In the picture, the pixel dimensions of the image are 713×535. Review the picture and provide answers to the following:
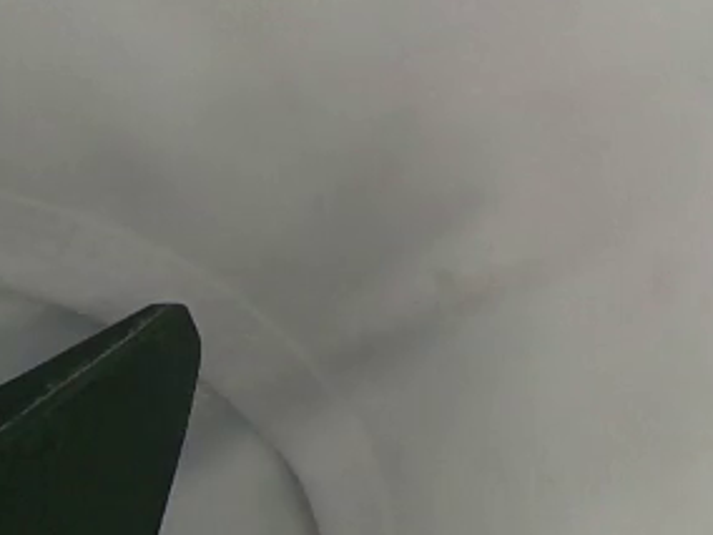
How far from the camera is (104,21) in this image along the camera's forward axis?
164mm

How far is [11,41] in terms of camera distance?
0.525ft

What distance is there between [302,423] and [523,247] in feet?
0.18

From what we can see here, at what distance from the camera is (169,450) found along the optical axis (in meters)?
0.14

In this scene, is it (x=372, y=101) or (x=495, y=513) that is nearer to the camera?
(x=372, y=101)

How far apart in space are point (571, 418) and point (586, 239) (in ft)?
0.12

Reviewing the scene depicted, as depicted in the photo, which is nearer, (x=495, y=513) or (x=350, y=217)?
(x=350, y=217)

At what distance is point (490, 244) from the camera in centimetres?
19.3

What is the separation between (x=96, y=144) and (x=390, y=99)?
0.05 m

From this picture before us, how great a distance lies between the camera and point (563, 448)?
0.677 feet

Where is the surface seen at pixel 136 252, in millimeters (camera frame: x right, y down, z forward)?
(-36, -3, 172)

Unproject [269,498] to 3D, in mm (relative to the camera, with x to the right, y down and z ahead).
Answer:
(-15, 41, 187)

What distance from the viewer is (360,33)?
17.7 cm

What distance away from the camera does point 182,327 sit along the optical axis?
0.15 metres

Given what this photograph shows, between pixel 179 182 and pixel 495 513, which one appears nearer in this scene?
pixel 179 182

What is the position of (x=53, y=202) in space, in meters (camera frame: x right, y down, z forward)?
(-0.048, -0.011, 0.166)

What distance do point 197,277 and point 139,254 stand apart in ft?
0.03

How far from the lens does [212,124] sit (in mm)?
172

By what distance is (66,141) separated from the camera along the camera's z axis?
0.542 feet

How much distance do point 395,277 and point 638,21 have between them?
7.4 cm
